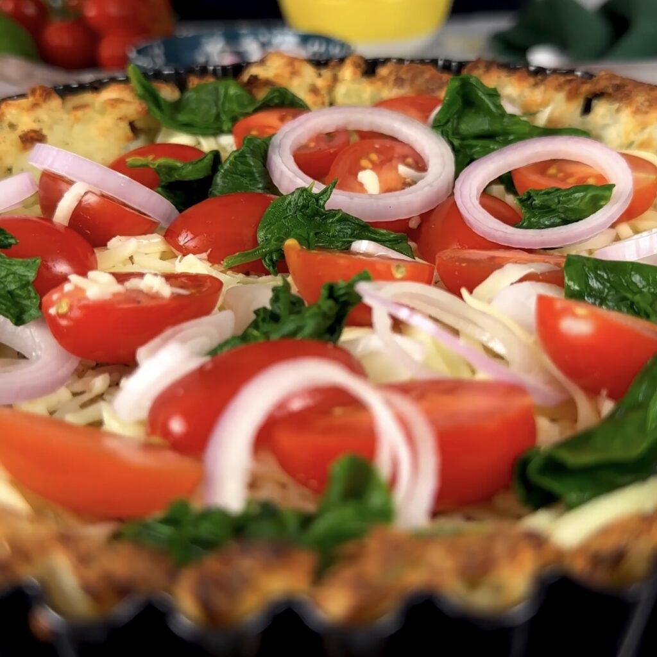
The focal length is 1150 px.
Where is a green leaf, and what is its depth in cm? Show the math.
Position in the image: (273, 521)
Opposite edges: (117, 537), (391, 500)
Span in pixels = √((391 − 117)² + (537 − 500)²) = 276 px
Real span ≈ 3.1 cm
Depth = focal length × real span ÷ span in pixels = 1150 × 3.1 ÷ 276 = 12.9 cm
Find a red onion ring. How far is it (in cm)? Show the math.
Position in the image: (298, 380)
Opposite edges: (215, 425), (432, 446)
Span in pixels = √((432 − 215)² + (446 − 425)²) = 218 px
Real span ≈ 2.6 cm
Depth = focal length × real span ÷ span in pixels = 1150 × 2.6 ÷ 218 = 13.7 cm
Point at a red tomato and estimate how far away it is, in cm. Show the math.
Position in the image: (455, 423)
Opposite edges: (268, 443), (534, 431)
Span in pixels = √((534 − 268)² + (443 − 431)²) = 266 px
Real span ≈ 3.4 cm
Depth = focal length × real span ÷ span in pixels = 1150 × 3.4 ÷ 266 = 14.7 cm
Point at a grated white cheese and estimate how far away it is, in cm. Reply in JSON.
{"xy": [70, 202], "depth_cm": 20.8}
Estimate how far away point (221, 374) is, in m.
0.152
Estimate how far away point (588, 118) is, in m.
0.240
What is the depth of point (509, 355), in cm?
16.5
